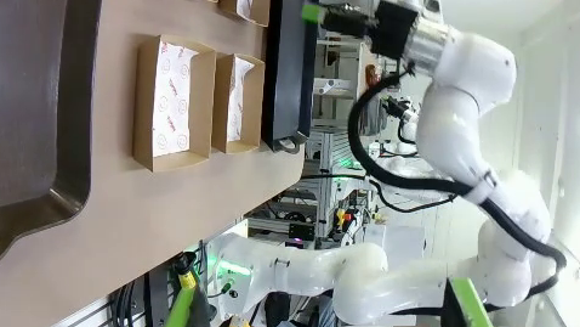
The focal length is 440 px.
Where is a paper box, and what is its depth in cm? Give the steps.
Position in the image: (177, 67)
Edge pixels: (170, 169), (178, 37)
Size in the image = sqrt((178 - 170)^2 + (169 - 37)^2) = 132 px
Actual size: about 15.7 cm
Distance from the camera = focal length * actual size / size in the image = 440 * 15.7 / 132 = 52.3 cm
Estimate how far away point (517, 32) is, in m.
4.89
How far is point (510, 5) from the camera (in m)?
4.47
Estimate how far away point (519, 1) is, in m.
4.37
